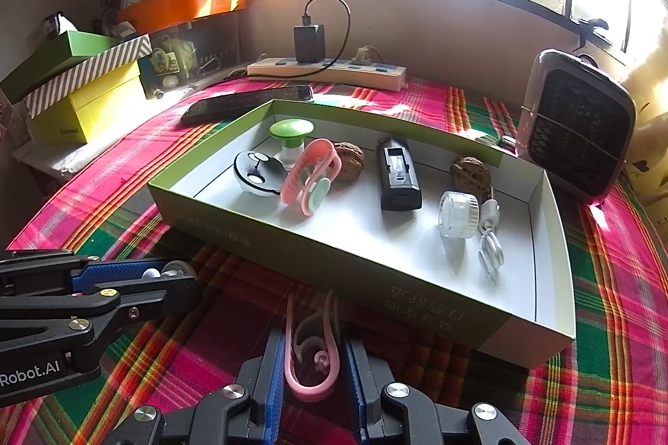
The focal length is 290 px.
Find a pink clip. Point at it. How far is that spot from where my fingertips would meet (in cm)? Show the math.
Where the fingertips would meet: at (313, 342), depth: about 12.9 cm
Pink clip: at (319, 163), depth: about 17.4 cm
Forward = object depth - fingertip depth = 17.4 - 12.9 = 4.5 cm
Right of the fingertips: about 0.4 cm
Down from the fingertips: about -9.8 cm
Total distance = sqrt(forward^2 + right^2 + down^2) = sqrt(4.5^2 + 0.4^2 + (-9.8)^2) = 10.8 cm
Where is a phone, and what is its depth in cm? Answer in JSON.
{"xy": [219, 108], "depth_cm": 30.0}
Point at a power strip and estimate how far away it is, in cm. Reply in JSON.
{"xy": [369, 76], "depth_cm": 35.1}
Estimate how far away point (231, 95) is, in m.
0.33
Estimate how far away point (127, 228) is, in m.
0.19
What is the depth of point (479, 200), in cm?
17.8
